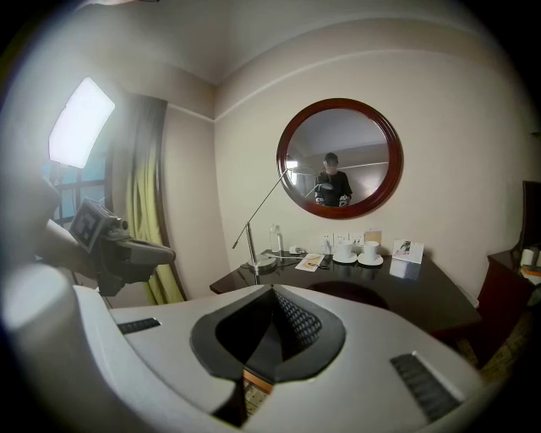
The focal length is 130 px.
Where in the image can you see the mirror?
(292,126)

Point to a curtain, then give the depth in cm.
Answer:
[152,207], 78.2 cm

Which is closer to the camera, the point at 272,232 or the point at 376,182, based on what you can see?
the point at 376,182

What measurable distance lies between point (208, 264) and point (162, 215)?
635 mm

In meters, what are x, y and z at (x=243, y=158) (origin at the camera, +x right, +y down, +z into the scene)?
(-0.234, -0.557, 1.079)

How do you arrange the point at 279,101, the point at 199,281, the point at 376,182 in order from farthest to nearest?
the point at 199,281
the point at 279,101
the point at 376,182

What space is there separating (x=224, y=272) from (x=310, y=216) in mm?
1109

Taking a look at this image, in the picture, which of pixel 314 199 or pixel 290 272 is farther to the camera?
pixel 314 199

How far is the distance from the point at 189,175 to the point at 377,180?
1.45 metres

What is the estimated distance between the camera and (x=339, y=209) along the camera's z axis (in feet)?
2.36

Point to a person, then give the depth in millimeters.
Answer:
(332, 183), 725 millimeters

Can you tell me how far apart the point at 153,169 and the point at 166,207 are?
1.102ft

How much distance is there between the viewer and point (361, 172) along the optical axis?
2.045ft

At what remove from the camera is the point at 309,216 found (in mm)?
842

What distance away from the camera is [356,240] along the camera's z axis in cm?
69.3

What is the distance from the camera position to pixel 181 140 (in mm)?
956

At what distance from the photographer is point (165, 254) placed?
0.597 feet

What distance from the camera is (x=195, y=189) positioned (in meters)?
1.11

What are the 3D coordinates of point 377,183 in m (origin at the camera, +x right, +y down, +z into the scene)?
(0.615, -0.205, 0.582)

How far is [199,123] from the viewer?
1.09 m
